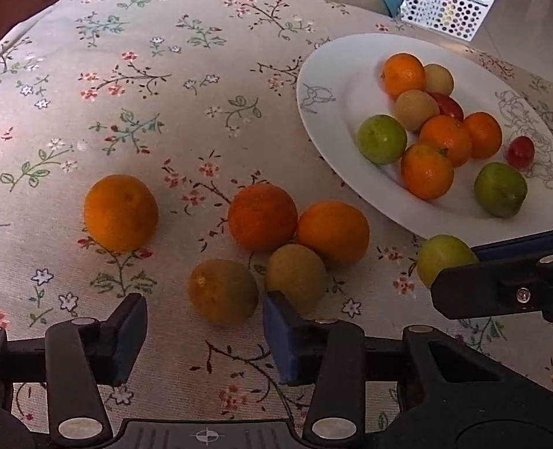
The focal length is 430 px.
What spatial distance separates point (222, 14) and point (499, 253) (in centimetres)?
28.4

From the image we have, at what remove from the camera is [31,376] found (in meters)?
0.088

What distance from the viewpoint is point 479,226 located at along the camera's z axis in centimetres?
22.4

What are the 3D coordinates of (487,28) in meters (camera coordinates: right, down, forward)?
(0.801, -0.691, 1.342)

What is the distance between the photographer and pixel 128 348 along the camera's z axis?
0.115 metres

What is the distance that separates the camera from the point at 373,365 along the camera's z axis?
105 millimetres

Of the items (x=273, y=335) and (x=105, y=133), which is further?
(x=105, y=133)

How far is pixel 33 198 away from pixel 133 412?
123mm

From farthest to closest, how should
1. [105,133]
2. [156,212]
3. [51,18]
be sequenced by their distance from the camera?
[51,18]
[105,133]
[156,212]

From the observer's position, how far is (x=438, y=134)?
0.782ft

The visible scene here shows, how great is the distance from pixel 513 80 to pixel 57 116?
1.271ft

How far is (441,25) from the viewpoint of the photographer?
3.835 feet

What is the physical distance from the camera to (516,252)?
0.156 meters

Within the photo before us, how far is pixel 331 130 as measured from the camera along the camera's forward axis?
0.244 m

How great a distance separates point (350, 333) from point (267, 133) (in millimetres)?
169

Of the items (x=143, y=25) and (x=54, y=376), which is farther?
(x=143, y=25)

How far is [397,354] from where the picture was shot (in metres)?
0.104

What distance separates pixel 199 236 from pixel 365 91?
0.160 metres

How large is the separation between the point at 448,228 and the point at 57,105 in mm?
243

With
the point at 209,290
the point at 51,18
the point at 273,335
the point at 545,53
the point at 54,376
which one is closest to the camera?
the point at 54,376

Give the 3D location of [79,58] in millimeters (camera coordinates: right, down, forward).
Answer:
(-137, -118, 268)

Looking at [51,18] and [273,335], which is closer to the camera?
[273,335]

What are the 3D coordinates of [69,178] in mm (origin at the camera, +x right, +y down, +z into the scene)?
(-110, -24, 211)
